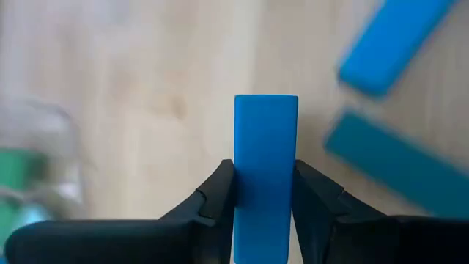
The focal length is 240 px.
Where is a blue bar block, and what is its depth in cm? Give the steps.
Location: (406, 20)
Endpoints: (373, 20), (415, 52)
Span in pixels = √((415 - 373)² + (52 - 20)²) = 53 px
Physical span ≈ 2.5 cm
Depth = focal length × physical span / span in pixels = 240 × 2.5 / 53 = 11.3 cm
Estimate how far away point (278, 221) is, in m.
0.101
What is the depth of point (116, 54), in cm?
19.1
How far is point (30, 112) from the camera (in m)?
0.229
